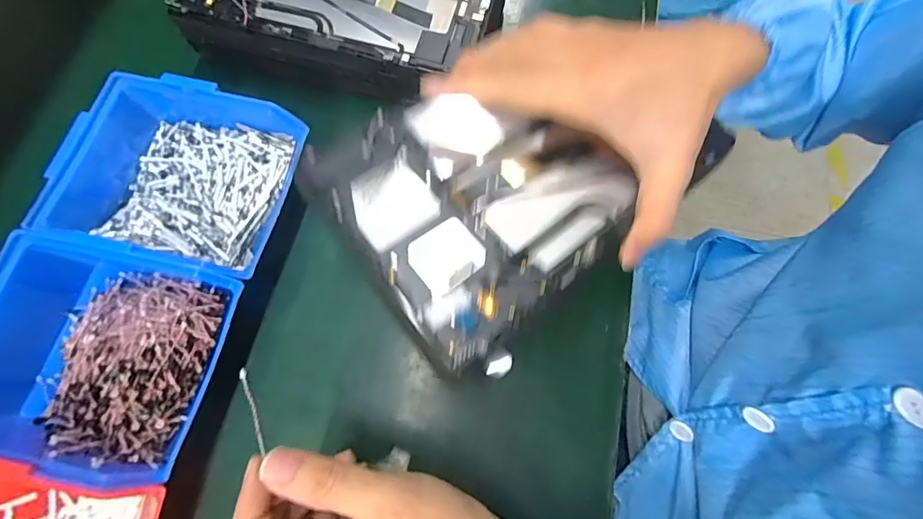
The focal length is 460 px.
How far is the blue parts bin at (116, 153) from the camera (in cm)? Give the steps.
Edge pixels: (58, 149), (284, 202)
Physical size ≈ 17.2 cm
Size in the image = √((284 - 58)² + (202 - 149)²) = 232 px
Distance = focal length · physical size / size in the image = 460 · 17.2 / 232 = 34.1 cm
